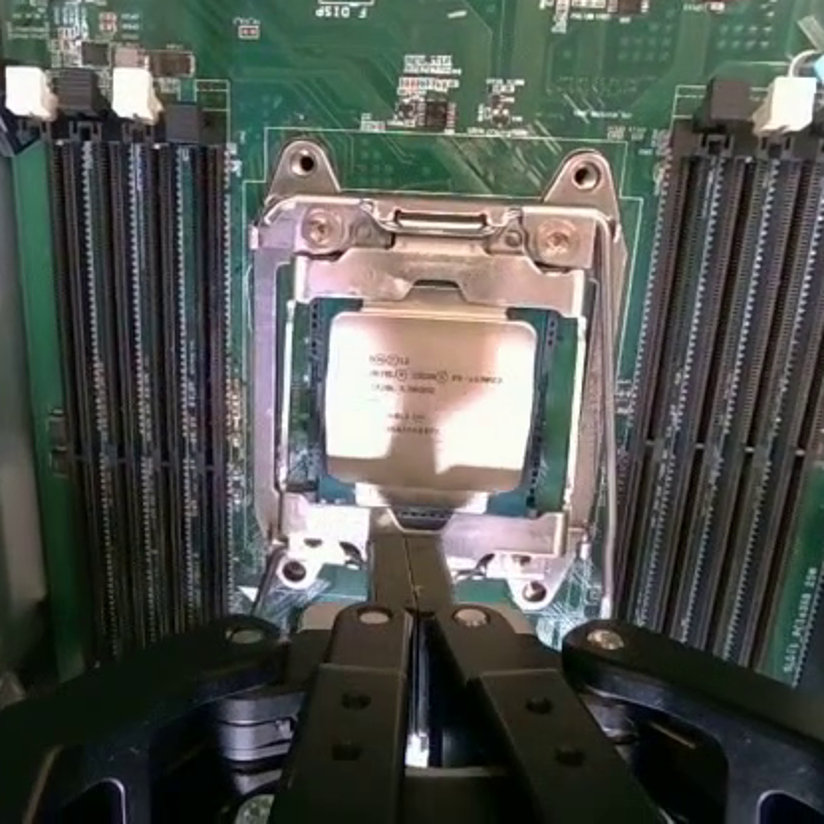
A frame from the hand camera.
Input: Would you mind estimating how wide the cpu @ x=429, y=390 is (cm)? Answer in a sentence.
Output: For the cpu @ x=429, y=390, the width is 4.3 centimetres.
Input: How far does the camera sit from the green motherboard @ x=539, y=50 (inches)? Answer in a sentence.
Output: The camera is separated from the green motherboard @ x=539, y=50 by 5.9 inches.
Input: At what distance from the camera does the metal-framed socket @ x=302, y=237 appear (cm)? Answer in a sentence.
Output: The metal-framed socket @ x=302, y=237 is at a depth of 15.8 centimetres.
